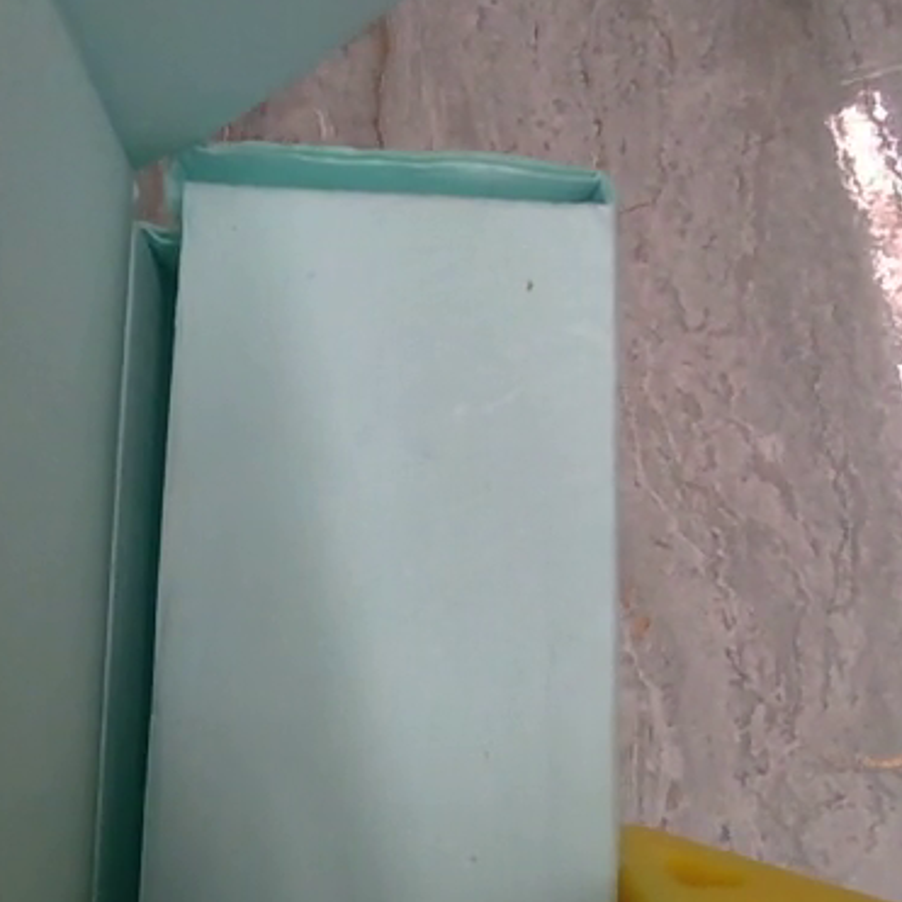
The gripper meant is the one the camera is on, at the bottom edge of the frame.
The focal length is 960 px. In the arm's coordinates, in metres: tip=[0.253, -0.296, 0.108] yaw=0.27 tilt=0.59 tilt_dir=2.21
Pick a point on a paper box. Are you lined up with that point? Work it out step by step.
Paper box: at (380, 616)
Going straight down, the gripper lands at: (343, 880)
Offset right in the image ≈ 0.007 m
Offset up in the image ≈ 0.026 m
Image right, in the arm's axes = (cos(yaw), sin(yaw)) = (cos(0.27), sin(0.27)) = (0.964, 0.267)
Image up, in the arm's axes = (-sin(yaw), cos(yaw)) = (-0.267, 0.964)
Move = offset right × image right + offset up × image up = 0.007 × (0.964, 0.267) + 0.026 × (-0.267, 0.964) = (0.000, 0.027) m
Goal = tip + move = (0.253, -0.296) + (0.000, 0.027) = (0.253, -0.269) m
Distance to move = √(0.000² + 0.027²) = 0.027 m
Lined up (within 0.02 m)? 0.027 ≥ 0.02, so no
